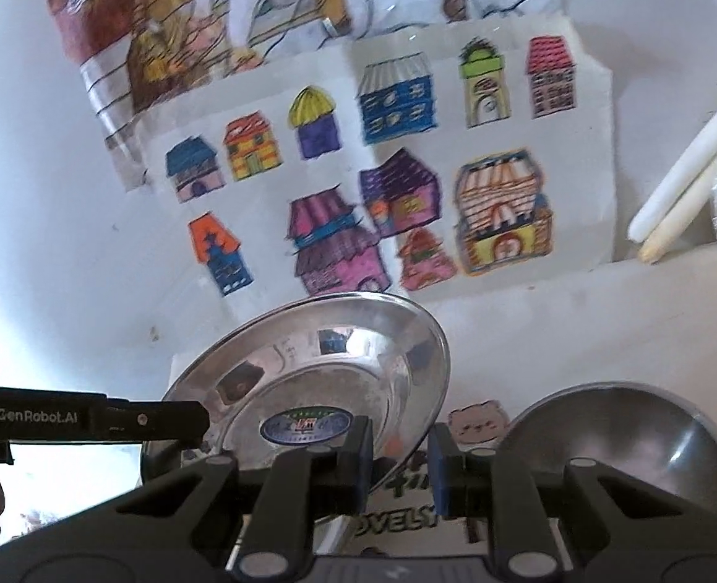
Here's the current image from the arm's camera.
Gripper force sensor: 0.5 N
From where the camera stands, is the steel bowl at 616,442 or the point at 610,325 closer? steel bowl
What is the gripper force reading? 0.5 N
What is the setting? Indoors, by a pale wall with drawings
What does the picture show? A black gripper is in front of a tilted shiny metal plate and a metal bowl, with colorful house drawings behind them.
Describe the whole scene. A shiny metal plate with an oval label is tilted up near a black gripper, and a metal bowl sits to its right. Behind them, a white sheet covered with colorful drawings of little houses is on a pale wall. Two long whitish sticks are at the right edge.
